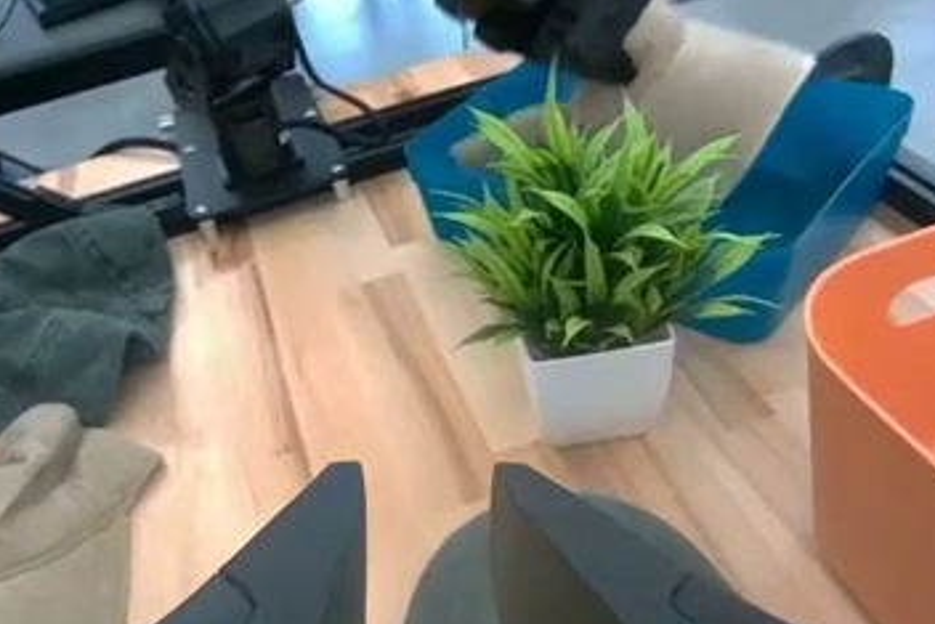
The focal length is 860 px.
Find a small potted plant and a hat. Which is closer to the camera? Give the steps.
Small potted plant: pixel (591, 253), depth ≈ 34.6 cm
Hat: pixel (59, 317), depth ≈ 54.1 cm
Compare the depths: 34.6 < 54.1
Closer to the camera: small potted plant
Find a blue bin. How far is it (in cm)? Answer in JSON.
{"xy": [811, 171], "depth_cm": 56.7}
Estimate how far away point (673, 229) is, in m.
0.348
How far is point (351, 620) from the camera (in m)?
0.081
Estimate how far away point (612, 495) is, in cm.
41.4
